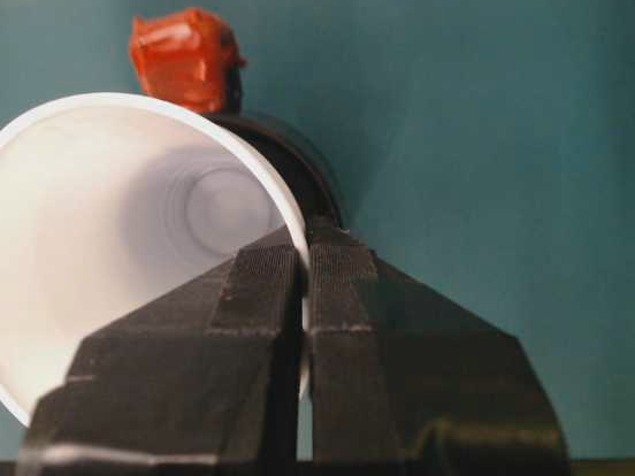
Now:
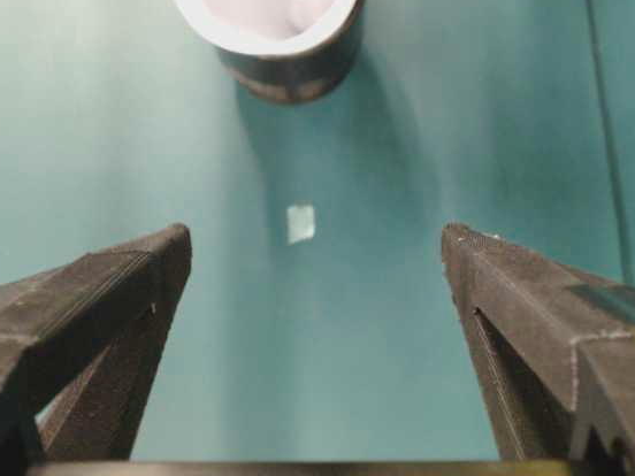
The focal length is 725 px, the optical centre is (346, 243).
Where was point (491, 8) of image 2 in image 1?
[535, 147]
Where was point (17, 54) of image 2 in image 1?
out of view
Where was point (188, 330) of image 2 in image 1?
out of view
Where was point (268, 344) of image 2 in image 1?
out of view
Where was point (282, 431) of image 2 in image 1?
out of view
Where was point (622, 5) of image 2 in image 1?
out of view
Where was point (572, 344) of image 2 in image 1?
on the gripper
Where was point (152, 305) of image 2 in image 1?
on the gripper
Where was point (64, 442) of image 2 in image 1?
on the gripper
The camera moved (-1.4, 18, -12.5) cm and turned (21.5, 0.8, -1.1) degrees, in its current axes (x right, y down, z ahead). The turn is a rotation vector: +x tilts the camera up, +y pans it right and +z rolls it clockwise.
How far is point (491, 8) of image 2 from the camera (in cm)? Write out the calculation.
In image 1: (535, 147)
Lens distortion: small
Without the rotation = (535, 147) rotated by (-21.5, -0.8, 1.1) degrees = (527, 427)
Disparity in y = 427 - 8 = 419 px
Pixels from centre = 427 - 243 = 184 px
Depth = (focal length · move down - pixels from centre · move ahead) / disparity = (725 · 18 - 184 · (-12.5)) / 419 = (13050 - (-2300)) / 419 = 15350 / 419 = 36.6 cm
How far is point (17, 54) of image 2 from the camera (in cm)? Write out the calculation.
In image 1: out of view, so can't triangulate
Depth by eye ≈ 35.9 cm
